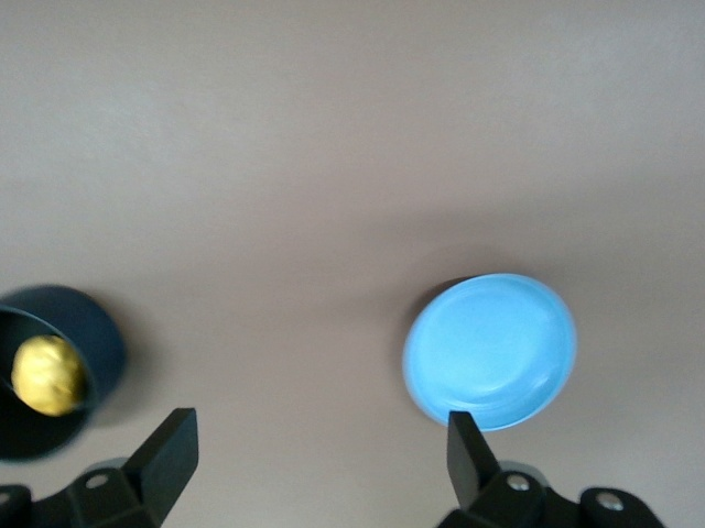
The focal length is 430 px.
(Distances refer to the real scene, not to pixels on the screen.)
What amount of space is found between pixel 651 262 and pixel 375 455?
412 mm

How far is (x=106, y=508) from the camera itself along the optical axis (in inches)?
3.78

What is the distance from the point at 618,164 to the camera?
0.471 metres

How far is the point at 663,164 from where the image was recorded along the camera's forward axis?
0.474m

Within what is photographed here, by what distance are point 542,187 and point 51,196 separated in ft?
1.742

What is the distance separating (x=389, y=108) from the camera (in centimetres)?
44.4

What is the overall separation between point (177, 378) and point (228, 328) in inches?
3.54

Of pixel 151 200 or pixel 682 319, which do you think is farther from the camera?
pixel 682 319

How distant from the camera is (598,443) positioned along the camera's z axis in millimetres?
558

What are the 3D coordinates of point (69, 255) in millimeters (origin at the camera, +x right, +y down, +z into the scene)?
(-312, -11, 462)

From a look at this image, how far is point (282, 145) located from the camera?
0.447m

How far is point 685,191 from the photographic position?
48.3 centimetres

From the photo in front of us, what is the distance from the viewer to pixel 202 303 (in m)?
0.483

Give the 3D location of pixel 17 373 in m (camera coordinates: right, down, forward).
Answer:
(-0.351, 0.112, 0.438)

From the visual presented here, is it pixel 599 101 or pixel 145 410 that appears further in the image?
pixel 145 410

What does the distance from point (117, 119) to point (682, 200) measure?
626mm

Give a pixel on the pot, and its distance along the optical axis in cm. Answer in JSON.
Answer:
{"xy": [66, 330], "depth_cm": 40.6}

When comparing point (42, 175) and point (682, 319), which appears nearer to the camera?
point (42, 175)
